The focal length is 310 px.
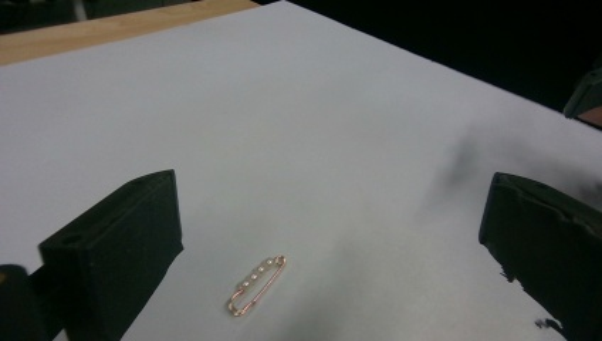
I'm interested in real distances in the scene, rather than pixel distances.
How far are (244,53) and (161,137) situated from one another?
0.531 feet

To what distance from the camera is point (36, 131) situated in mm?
194

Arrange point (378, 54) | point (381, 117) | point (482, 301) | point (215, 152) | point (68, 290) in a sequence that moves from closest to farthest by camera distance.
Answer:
point (68, 290)
point (482, 301)
point (215, 152)
point (381, 117)
point (378, 54)

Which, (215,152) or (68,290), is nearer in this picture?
(68,290)

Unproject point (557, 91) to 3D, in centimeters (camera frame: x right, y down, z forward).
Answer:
(36.7, -11.2, 43.4)

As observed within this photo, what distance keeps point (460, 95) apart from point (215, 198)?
32.1cm

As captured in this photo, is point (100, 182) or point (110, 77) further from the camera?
point (110, 77)

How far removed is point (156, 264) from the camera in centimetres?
7.5

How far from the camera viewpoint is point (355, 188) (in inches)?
8.50

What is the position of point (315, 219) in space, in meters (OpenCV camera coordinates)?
(0.010, 0.030, 0.189)

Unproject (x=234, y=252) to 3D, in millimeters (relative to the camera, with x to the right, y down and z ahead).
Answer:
(-34, 44, 162)

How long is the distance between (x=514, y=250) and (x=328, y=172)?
15.8cm

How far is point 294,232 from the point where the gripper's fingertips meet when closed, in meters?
0.074

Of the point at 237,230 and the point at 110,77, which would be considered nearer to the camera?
the point at 237,230

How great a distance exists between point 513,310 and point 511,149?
0.183 m

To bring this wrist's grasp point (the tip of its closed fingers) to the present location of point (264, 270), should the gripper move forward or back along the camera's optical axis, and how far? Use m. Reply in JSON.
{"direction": "forward", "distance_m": 0.046}

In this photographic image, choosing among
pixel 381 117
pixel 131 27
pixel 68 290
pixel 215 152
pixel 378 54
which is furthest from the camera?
pixel 378 54

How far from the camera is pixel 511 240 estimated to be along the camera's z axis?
6.8 cm

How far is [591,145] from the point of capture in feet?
1.114

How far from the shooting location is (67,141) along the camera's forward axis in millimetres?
194

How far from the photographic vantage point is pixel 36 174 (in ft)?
0.565

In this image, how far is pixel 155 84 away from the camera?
0.848 feet

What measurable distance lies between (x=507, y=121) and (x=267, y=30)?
0.305 m

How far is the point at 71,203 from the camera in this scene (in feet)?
0.536

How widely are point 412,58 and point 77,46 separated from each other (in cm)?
39.8

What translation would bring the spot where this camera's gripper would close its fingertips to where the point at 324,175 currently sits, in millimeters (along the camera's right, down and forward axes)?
(7, -3, 106)

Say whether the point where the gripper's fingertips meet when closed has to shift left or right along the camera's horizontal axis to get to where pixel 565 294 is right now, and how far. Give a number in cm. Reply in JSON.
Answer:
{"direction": "right", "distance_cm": 3.9}
